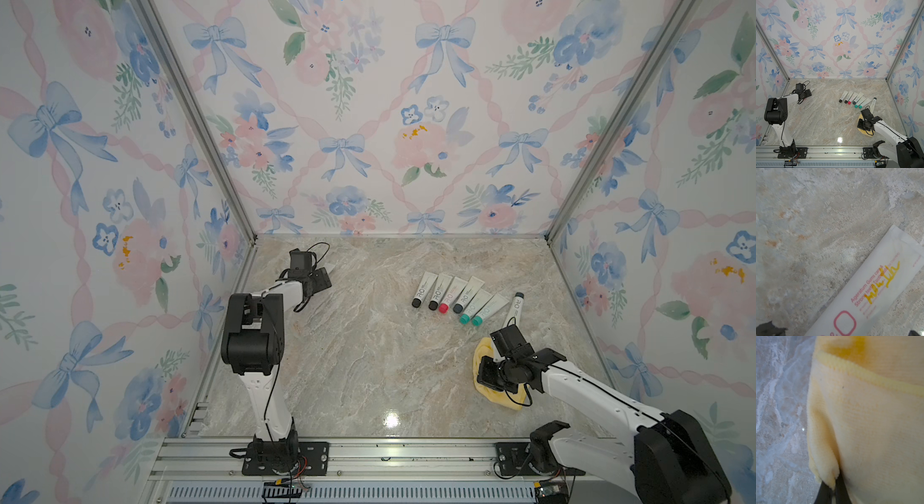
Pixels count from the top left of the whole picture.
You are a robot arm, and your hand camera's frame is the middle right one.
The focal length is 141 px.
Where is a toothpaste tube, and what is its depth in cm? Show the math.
Position in the image: (862, 302)
Opposite edges: (836, 297), (871, 326)
Size in pixels = sqrt((871 - 836)^2 + (326 - 297)^2) = 45 px
Physical size: about 4.1 cm
Distance from the camera = focal length * physical size / size in pixels = 141 * 4.1 / 45 = 12.8 cm
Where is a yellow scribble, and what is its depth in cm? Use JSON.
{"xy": [885, 281], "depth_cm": 14.0}
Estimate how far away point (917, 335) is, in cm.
8.5
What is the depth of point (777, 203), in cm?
13.3
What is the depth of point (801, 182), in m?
0.143
